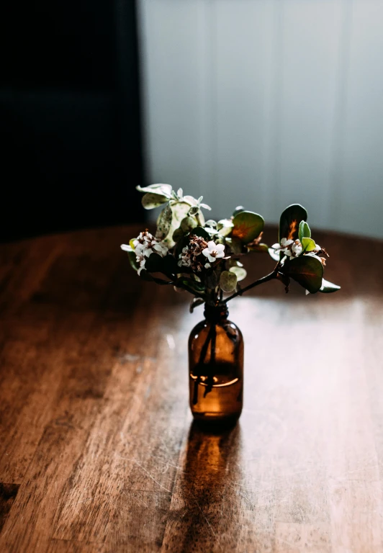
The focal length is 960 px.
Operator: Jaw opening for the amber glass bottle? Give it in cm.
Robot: 5.2
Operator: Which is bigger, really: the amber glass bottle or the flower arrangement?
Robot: flower arrangement
